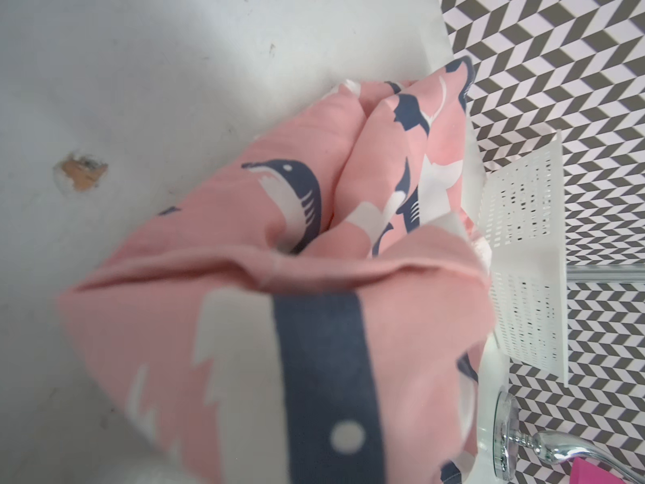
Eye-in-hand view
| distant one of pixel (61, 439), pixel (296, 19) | pixel (296, 19) |
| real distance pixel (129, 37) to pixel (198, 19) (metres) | 0.028 |
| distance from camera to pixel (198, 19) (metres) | 0.102 |
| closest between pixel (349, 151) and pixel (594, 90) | pixel (349, 151) |
